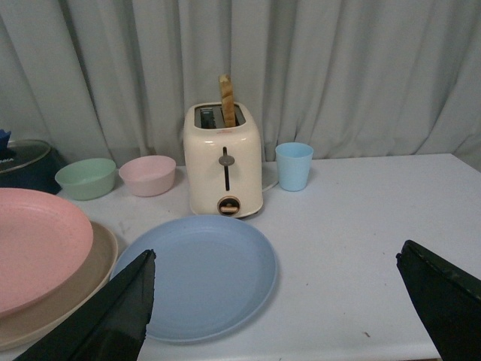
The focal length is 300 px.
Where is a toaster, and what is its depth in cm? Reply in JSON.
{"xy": [222, 154], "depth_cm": 47.5}
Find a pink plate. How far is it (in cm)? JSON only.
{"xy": [46, 232], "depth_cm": 43.1}
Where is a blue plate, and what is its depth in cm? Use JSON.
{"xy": [216, 263], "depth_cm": 45.1}
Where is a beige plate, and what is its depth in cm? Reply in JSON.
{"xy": [27, 325], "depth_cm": 35.5}
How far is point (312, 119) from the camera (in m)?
0.678
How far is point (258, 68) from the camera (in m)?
0.597
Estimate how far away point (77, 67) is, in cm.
58.7
